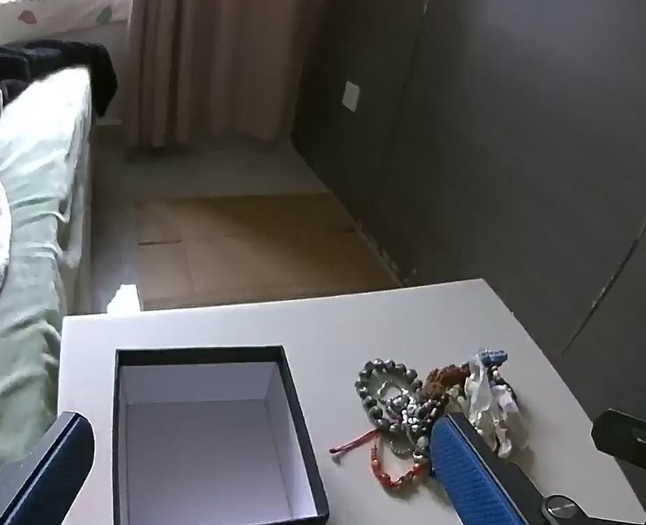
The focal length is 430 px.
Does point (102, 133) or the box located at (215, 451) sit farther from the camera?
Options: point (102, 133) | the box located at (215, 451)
point (102, 133)
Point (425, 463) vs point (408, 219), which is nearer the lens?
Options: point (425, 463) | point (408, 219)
point (425, 463)
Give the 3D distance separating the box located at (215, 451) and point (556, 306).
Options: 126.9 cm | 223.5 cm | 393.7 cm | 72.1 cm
72.1 cm
